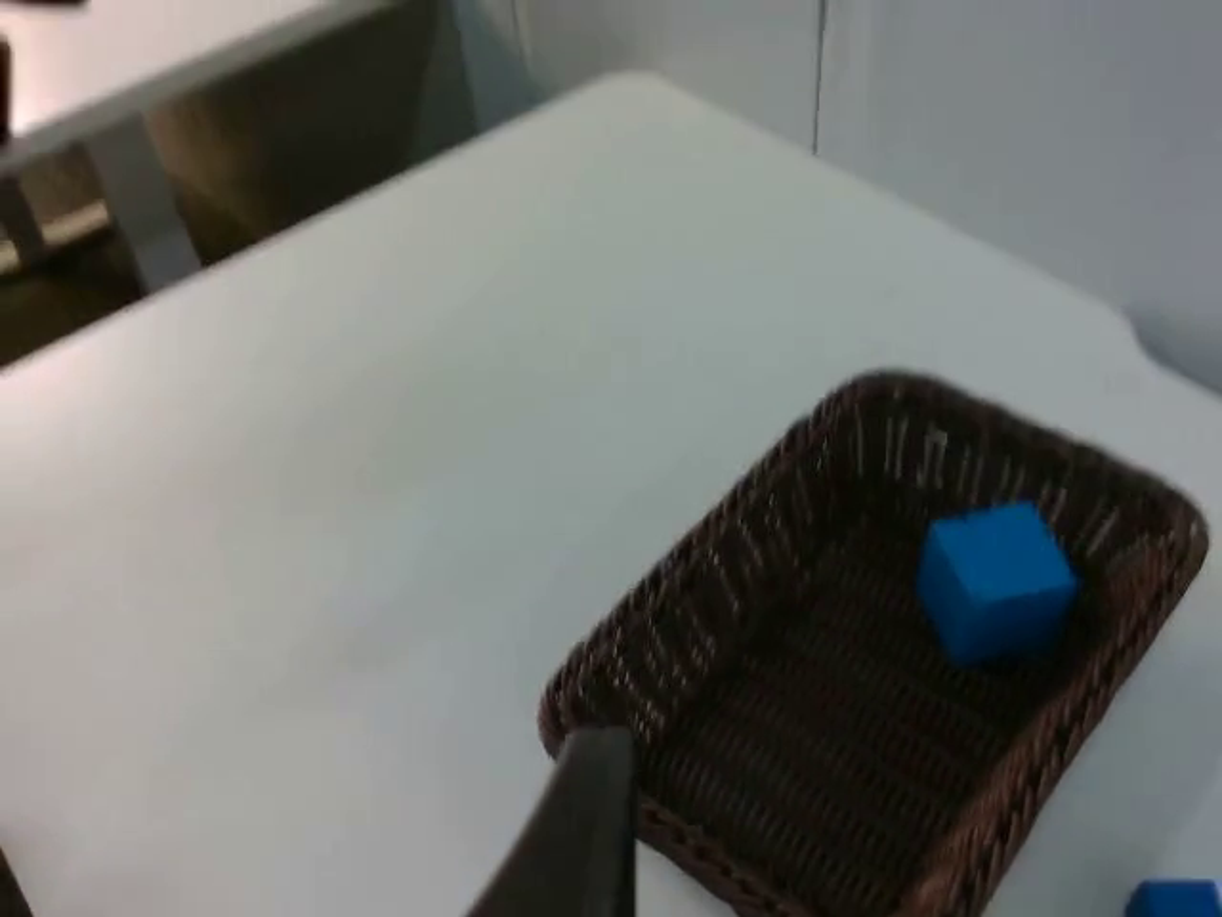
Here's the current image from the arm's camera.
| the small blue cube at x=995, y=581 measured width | 7 cm |
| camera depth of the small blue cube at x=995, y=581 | 53 cm |
